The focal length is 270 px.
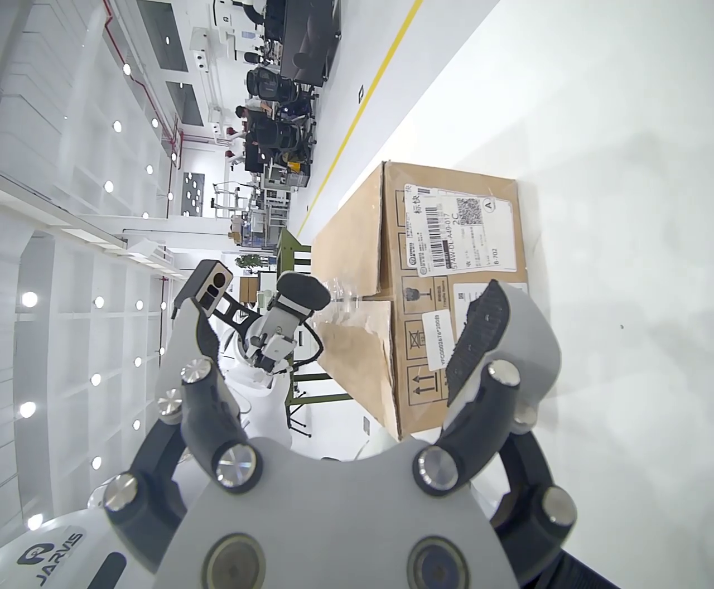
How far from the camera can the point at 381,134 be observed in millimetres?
2001

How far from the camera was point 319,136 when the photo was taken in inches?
149.96

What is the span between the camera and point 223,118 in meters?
5.359

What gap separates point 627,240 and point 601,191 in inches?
1.81

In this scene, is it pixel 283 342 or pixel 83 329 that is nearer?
pixel 283 342

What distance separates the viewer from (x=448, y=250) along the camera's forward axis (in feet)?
0.793

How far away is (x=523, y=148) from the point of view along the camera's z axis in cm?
26.8

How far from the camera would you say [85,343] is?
4.420 m

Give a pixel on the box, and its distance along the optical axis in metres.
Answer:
(464, 233), 0.249 metres

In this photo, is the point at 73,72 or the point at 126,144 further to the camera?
the point at 126,144

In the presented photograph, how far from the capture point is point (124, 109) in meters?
4.435

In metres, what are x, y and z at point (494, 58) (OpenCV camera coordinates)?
(0.177, -0.268, 0.292)

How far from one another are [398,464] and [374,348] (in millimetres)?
194

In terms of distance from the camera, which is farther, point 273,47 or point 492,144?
point 273,47

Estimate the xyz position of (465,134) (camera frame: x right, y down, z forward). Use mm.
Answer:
(162, -202, 347)

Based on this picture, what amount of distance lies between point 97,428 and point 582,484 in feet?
22.051

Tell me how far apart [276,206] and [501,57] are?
5.686 m

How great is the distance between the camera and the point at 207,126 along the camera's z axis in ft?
18.166
